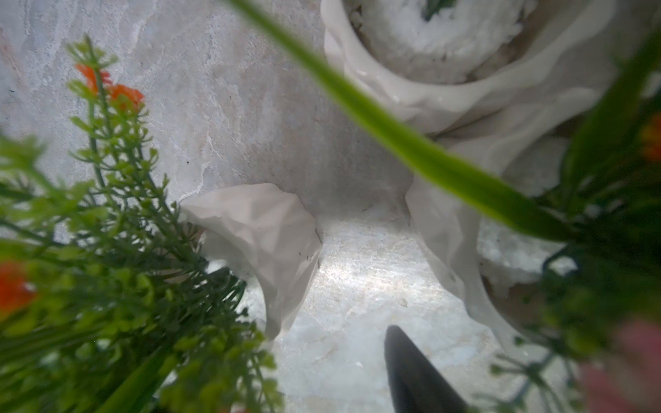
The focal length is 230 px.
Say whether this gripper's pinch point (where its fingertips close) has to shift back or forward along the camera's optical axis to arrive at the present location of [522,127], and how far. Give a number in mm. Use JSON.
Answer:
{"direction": "back", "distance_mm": 27}

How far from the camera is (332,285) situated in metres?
0.17

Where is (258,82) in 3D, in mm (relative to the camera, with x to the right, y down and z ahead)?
(-40, -80, 159)

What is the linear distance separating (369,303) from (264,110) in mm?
148

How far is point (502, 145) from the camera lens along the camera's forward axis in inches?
2.72

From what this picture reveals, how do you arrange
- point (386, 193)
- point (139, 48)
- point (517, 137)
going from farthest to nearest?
point (139, 48) > point (386, 193) > point (517, 137)

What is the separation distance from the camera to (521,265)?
0.10 meters

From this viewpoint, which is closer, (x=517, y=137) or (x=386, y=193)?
(x=517, y=137)

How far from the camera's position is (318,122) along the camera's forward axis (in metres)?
0.15

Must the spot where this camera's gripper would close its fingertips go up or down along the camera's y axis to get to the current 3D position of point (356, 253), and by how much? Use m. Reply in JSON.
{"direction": "up", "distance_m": 0.020}

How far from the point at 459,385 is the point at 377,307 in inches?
3.07

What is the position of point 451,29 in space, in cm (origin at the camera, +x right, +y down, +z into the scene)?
(4.7, -5.8, 8.1)

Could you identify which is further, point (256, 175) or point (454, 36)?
point (256, 175)

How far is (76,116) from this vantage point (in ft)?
0.65

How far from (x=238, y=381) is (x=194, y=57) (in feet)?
0.61

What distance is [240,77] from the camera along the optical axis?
0.16 metres

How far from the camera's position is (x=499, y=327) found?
8.1cm

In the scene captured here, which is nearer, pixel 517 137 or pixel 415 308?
pixel 517 137

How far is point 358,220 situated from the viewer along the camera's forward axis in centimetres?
16.0

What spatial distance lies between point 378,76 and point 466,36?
3.6 centimetres

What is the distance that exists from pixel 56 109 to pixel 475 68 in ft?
1.01

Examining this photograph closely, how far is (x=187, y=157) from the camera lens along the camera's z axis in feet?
0.59

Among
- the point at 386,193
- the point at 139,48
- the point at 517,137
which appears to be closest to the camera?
the point at 517,137

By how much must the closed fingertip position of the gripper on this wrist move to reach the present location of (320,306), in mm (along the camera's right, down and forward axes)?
(2, 21, 82)

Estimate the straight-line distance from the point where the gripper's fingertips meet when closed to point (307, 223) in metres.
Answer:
0.07

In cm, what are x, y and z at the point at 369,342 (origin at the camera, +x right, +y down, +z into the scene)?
(4.0, 9.5, 17.4)

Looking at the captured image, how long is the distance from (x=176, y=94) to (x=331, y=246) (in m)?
0.16
